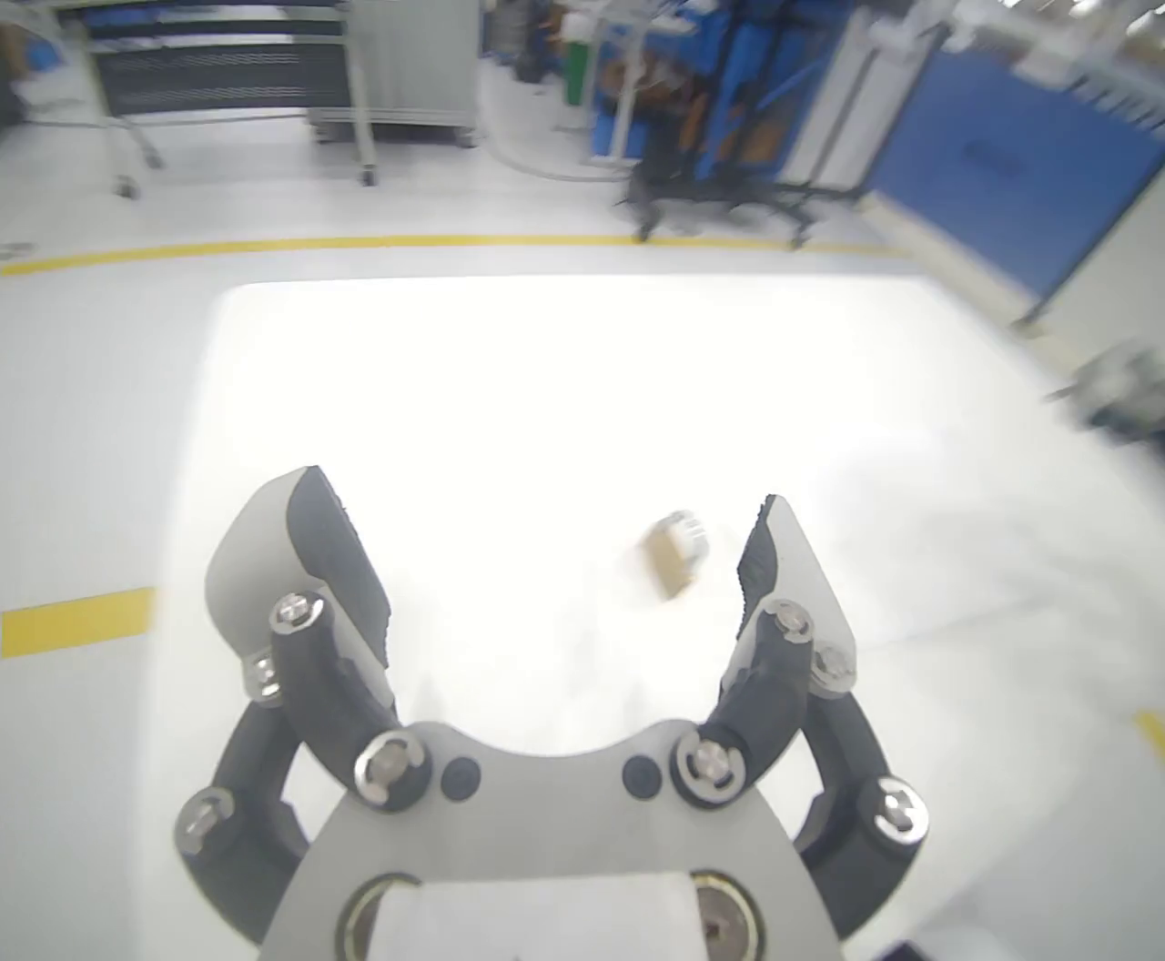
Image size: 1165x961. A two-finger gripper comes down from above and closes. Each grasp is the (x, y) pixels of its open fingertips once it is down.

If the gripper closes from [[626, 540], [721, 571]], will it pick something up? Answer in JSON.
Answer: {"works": true}

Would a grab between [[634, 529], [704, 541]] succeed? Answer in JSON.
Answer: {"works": true}

